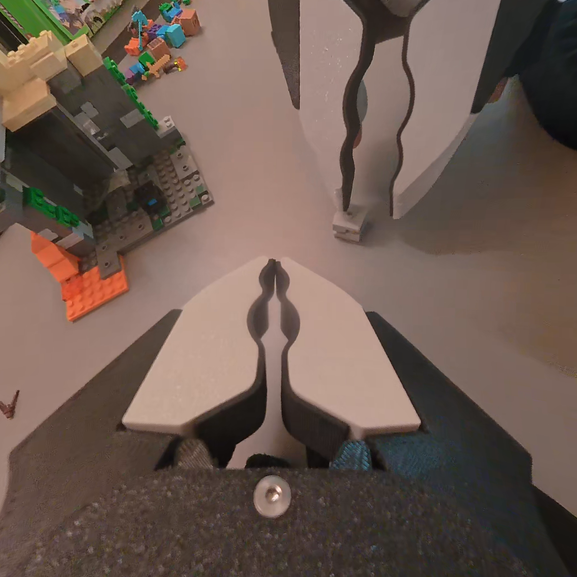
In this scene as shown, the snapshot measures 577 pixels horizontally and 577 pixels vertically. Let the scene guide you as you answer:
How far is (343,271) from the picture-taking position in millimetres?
179

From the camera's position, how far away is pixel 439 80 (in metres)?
0.115

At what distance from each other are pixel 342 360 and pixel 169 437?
4.3 cm

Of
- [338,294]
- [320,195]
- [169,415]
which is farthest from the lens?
[320,195]

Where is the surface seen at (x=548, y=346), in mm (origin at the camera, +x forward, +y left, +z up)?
(141, -114, -25)

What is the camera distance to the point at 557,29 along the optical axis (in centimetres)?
18.5

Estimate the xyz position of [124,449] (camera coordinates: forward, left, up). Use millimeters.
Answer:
(58, 31, -30)

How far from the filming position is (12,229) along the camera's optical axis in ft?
0.905

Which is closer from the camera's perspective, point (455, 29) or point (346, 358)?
point (346, 358)

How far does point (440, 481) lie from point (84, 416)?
0.070 m

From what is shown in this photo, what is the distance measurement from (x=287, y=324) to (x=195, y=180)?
0.176 m

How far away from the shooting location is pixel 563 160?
0.564ft

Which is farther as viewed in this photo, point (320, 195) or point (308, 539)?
point (320, 195)

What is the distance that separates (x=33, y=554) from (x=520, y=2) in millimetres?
172

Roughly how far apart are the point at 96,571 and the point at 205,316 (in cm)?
5.8

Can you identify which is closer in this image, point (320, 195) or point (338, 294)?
point (338, 294)

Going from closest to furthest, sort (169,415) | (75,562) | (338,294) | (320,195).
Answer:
(75,562) < (169,415) < (338,294) < (320,195)

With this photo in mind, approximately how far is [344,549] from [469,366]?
12.6 centimetres

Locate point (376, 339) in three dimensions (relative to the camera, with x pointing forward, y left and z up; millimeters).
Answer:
(86, -24, -14)

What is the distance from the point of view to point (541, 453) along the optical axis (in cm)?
12.7

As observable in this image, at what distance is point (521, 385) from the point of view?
0.452ft

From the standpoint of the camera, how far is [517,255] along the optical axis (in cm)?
15.9

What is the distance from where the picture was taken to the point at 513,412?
0.443ft
